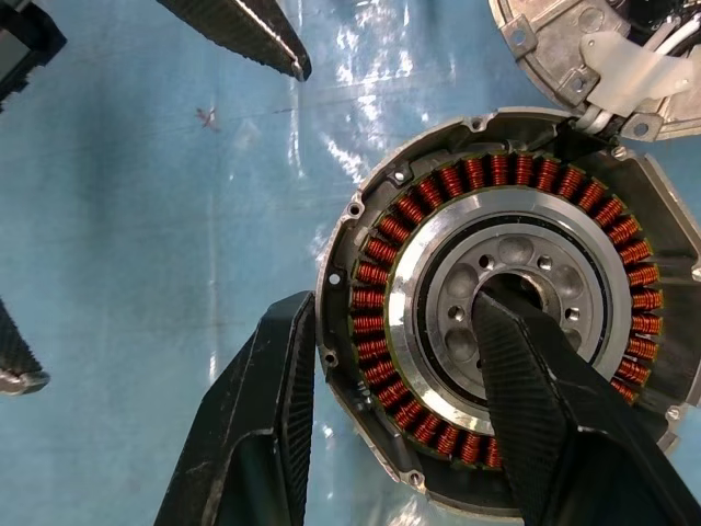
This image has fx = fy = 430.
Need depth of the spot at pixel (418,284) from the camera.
around 10.6 centimetres
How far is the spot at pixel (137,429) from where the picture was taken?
around 15.9 centimetres
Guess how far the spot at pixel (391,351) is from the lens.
around 10.7 centimetres
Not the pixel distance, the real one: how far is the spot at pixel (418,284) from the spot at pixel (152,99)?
around 14.1 centimetres
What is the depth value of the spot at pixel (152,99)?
around 17.8 centimetres
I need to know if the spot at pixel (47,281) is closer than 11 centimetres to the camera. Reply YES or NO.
NO
